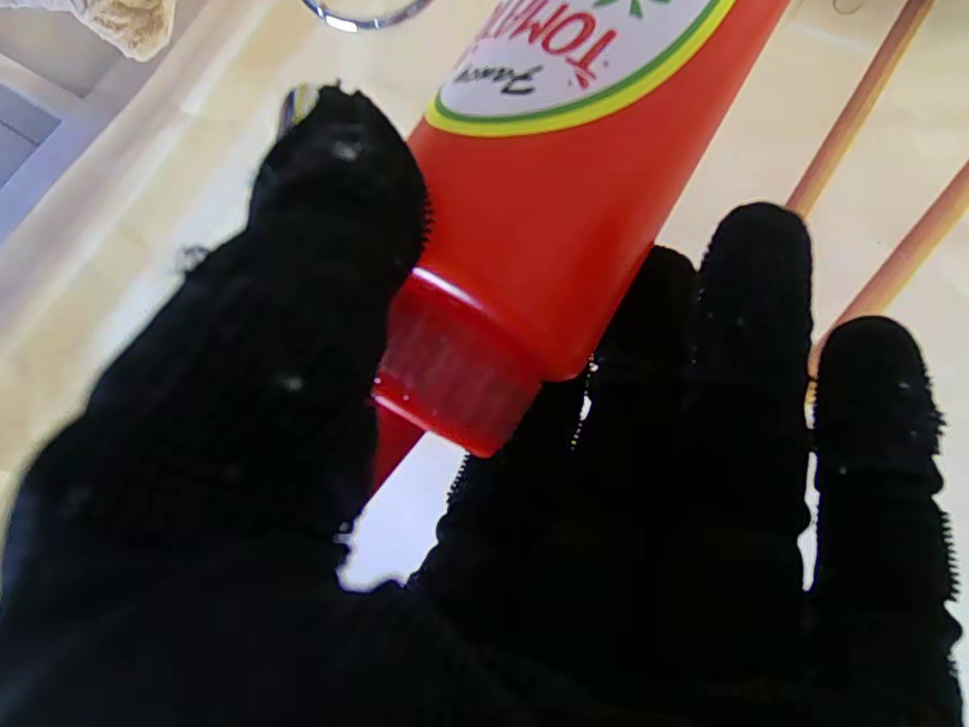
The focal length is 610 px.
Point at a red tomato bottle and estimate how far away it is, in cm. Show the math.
Pixel: (561, 136)
Opposite edges: (440, 93), (665, 220)
Size in pixels = sqrt((665 - 440)**2 + (220 - 93)**2) = 258 px
True size ~ 4.8 cm
Distance from the camera = focal length * true size / size in pixels = 610 * 4.8 / 258 = 11.3 cm
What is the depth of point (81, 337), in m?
0.32
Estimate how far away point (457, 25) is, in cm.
35.0
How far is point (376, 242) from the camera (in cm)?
7.5
